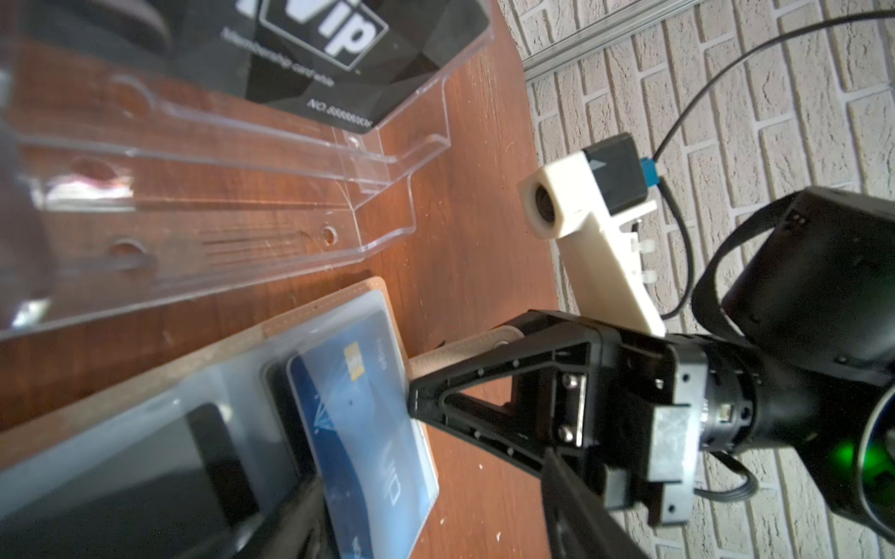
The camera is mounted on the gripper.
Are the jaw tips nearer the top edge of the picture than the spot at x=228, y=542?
Yes.
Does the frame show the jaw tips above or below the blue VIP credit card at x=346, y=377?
Below.
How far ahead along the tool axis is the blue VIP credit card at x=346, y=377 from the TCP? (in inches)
About 0.9 in.
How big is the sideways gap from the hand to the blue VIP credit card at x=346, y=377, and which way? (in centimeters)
Left by 3.1 cm.
